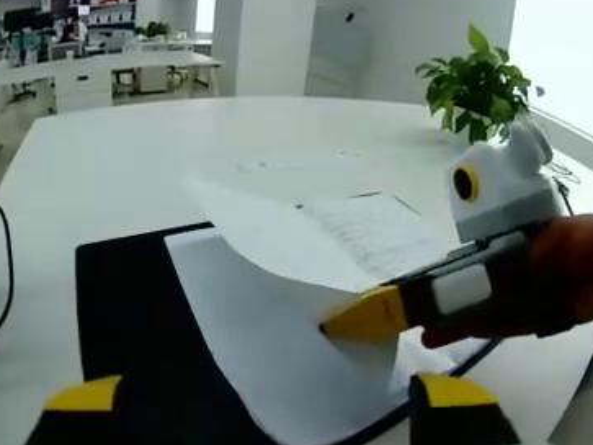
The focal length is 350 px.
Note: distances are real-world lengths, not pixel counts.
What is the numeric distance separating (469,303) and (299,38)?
3156mm

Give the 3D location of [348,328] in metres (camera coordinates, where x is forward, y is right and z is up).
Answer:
(0.191, 0.031, -0.061)

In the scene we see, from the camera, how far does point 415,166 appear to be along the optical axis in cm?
74.8

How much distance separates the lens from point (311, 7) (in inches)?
106.12

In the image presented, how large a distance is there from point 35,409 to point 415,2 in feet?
10.980

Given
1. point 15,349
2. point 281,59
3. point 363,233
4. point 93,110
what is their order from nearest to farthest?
point 15,349
point 363,233
point 93,110
point 281,59

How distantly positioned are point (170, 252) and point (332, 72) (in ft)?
11.587

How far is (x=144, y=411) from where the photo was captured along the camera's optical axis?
208 mm

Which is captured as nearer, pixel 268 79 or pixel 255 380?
pixel 255 380

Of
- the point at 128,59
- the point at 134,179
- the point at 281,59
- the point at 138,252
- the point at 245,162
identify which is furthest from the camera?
the point at 281,59

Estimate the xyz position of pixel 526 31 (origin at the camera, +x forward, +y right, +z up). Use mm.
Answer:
(1833, 1741, 1391)

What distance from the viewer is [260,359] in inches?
10.54

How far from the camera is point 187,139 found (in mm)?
700

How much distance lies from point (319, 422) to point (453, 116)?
92.4 centimetres

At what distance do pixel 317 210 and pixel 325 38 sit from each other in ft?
11.507

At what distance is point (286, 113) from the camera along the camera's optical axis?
99.2 centimetres

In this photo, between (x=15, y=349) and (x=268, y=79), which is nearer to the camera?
(x=15, y=349)

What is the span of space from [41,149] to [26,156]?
0.138 feet

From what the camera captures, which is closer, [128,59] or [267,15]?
[128,59]

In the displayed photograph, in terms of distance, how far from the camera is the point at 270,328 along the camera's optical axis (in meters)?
0.298

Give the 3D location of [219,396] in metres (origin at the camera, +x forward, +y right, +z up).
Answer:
(0.233, -0.056, -0.132)

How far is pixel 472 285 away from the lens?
0.170 m

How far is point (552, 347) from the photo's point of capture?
12.06 inches
